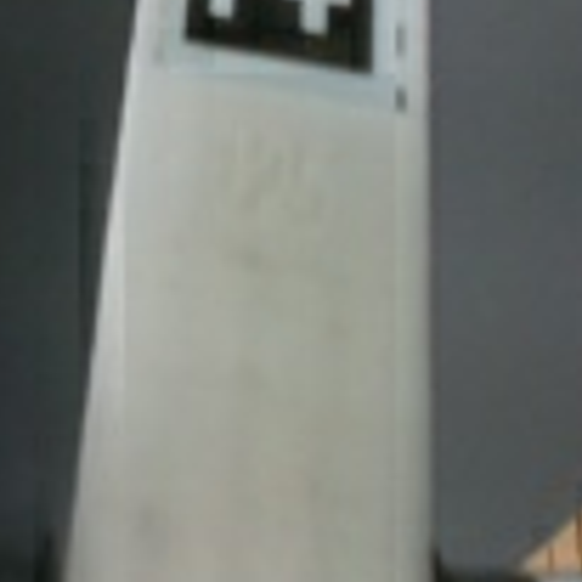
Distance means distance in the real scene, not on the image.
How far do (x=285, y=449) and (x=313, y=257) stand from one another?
0.01 m

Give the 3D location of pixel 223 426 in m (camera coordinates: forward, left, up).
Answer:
(0.083, 0.006, -0.007)

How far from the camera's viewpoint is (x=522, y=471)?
0.34 m

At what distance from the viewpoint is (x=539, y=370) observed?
316mm

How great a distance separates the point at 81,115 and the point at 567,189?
0.477ft

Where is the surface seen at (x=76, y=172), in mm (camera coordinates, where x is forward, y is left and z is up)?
(279, 68, 21)

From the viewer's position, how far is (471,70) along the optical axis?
0.26 metres

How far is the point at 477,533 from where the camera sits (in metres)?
0.36

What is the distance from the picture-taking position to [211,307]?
0.09m

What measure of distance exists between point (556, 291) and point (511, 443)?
50 millimetres

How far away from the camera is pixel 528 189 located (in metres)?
0.28

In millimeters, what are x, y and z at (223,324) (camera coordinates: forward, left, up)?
(86, 7, -2)

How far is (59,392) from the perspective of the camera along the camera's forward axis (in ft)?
1.10

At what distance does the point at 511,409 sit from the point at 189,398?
0.26 metres

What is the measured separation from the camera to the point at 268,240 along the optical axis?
0.09 m

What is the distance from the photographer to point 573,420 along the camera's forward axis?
1.074ft

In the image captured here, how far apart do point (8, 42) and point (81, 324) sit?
78 millimetres
